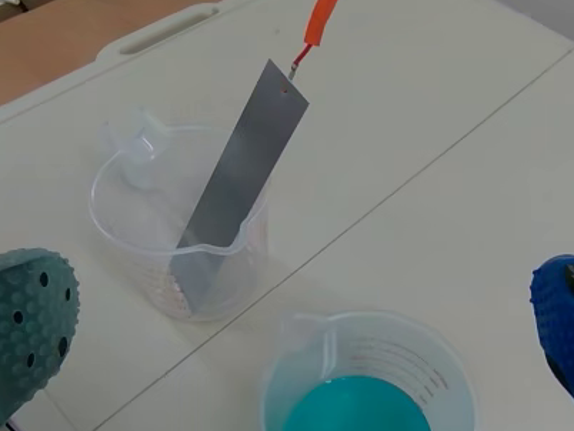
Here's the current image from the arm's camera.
(1) I want to know how far the metal plate at (236, 177) is from the spot at pixel (467, 346). Use a full sentence.
Solution: The direct distance between the metal plate at (236, 177) and the spot at pixel (467, 346) works out to 17.3 centimeters.
(2) Estimate how far from the lens the spot at pixel (267, 77) is. Use a full sentence.
Solution: The estimated depth of the spot at pixel (267, 77) from the camera is 30.0 centimeters.
(3) I'd like to know the distance between the spot at pixel (267, 77) and the spot at pixel (177, 363). Use a full sentence.
Solution: The segment joining the spot at pixel (267, 77) and the spot at pixel (177, 363) has a length of 17.2 centimeters.
(4) What is the depth value of the metal plate at (236, 177)? Use a full sentence.
Solution: The camera's distance to the metal plate at (236, 177) comes out to 31.8 centimeters.
